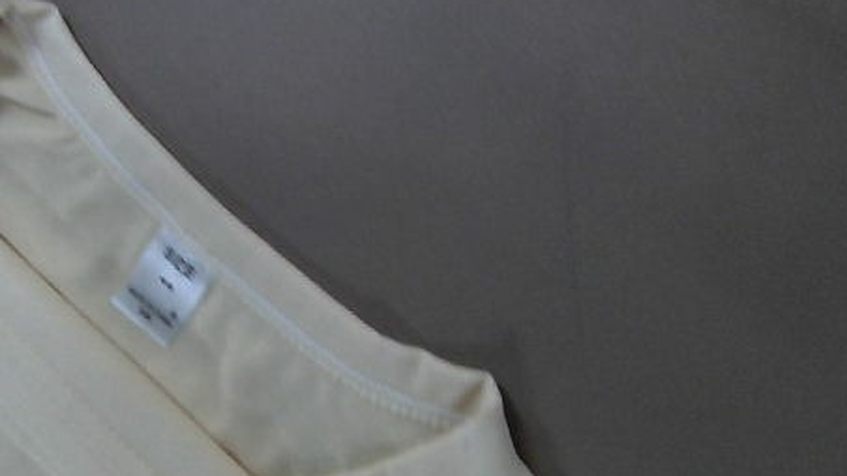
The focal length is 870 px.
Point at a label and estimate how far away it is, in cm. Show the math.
Location: (162, 285)
Edges: (136, 265), (195, 309)
Size in pixels = √((195 - 136)² + (309 - 265)²) = 74 px
Real size ≈ 2.2 cm
Depth = focal length · real size / size in pixels = 870 · 2.2 / 74 = 25.9 cm
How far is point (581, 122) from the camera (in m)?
0.200
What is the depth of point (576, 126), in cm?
20.1
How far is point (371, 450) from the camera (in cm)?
22.6
